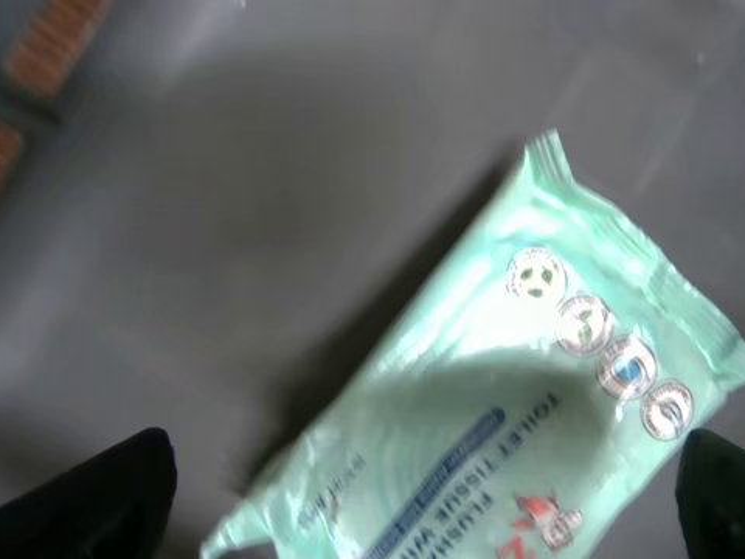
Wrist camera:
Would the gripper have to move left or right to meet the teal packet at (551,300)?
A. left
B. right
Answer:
B
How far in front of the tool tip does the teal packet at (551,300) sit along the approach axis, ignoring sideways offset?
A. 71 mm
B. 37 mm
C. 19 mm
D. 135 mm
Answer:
B
